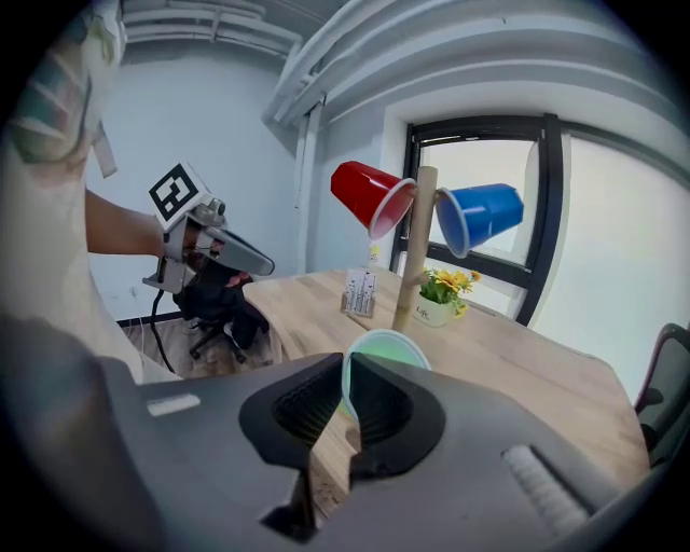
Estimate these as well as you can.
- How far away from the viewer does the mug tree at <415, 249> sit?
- ~0.162 m
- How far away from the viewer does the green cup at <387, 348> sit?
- ~0.129 m
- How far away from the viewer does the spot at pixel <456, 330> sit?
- ~0.435 m
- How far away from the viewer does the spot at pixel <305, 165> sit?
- ~1.188 m
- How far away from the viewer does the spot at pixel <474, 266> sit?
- ~0.809 m
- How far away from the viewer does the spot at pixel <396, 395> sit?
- ~0.063 m
